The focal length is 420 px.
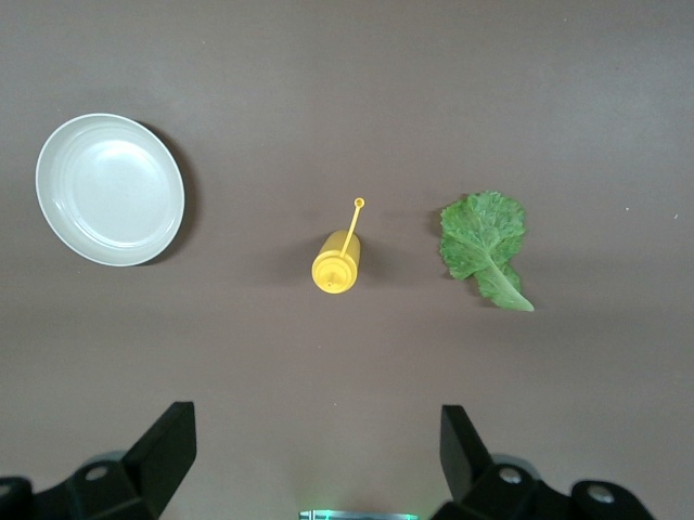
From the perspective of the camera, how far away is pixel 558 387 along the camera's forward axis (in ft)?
2.005

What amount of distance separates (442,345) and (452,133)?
292 millimetres

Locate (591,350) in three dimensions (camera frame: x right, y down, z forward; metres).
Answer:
(0.346, 0.126, 0.595)

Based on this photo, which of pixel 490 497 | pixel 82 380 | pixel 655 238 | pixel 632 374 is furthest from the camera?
pixel 82 380

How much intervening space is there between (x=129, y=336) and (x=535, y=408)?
0.614 m

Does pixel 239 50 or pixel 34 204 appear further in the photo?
pixel 34 204

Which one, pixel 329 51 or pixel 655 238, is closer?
pixel 329 51

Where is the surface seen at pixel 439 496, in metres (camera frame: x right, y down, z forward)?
(0.143, 0.375, 0.665)

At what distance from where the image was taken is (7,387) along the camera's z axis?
64.9 centimetres

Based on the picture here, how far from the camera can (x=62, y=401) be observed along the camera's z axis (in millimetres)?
651

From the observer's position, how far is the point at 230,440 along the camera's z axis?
2.152 ft

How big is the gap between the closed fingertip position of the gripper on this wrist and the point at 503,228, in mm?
445

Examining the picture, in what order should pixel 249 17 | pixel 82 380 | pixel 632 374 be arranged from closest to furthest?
pixel 249 17 → pixel 632 374 → pixel 82 380

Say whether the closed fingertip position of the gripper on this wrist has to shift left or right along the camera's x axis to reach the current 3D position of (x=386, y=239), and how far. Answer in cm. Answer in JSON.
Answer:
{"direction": "right", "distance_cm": 6.1}

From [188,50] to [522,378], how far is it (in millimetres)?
637

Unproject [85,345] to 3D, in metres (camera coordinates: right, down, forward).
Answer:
(-0.399, 0.125, 0.627)

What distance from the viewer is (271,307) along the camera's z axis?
60.0cm

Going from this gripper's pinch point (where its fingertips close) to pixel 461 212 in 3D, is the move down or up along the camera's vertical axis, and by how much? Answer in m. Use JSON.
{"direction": "up", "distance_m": 0.124}

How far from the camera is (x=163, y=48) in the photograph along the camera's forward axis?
524mm

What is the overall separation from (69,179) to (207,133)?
0.199 m

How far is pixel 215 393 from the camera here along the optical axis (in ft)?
2.092

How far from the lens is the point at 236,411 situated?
0.643 meters

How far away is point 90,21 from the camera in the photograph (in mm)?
520

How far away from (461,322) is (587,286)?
178mm

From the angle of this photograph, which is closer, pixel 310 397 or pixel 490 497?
pixel 490 497

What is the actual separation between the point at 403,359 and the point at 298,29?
461 millimetres

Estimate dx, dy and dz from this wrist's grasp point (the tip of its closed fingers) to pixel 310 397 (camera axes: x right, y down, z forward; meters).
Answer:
(-0.048, 0.144, 0.468)
